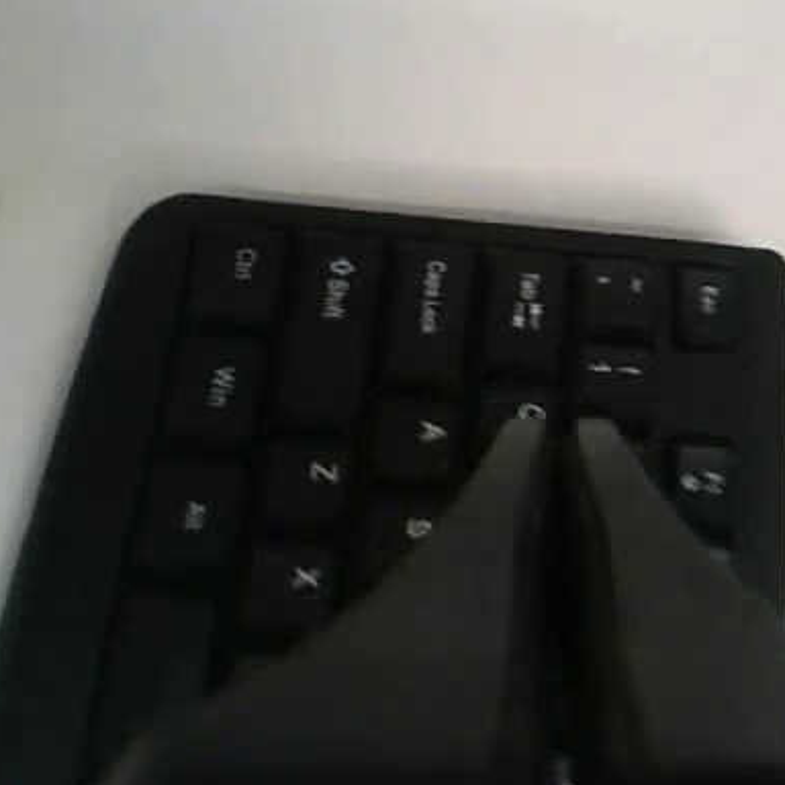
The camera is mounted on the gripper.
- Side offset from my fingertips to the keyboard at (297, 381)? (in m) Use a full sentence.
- The side-to-side move that centers the gripper on the keyboard at (297, 381) is 0.048 m to the left.
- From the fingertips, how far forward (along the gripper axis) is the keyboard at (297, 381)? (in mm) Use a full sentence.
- Along the tool axis, the keyboard at (297, 381) sits beyond the tool tip by 73 mm.
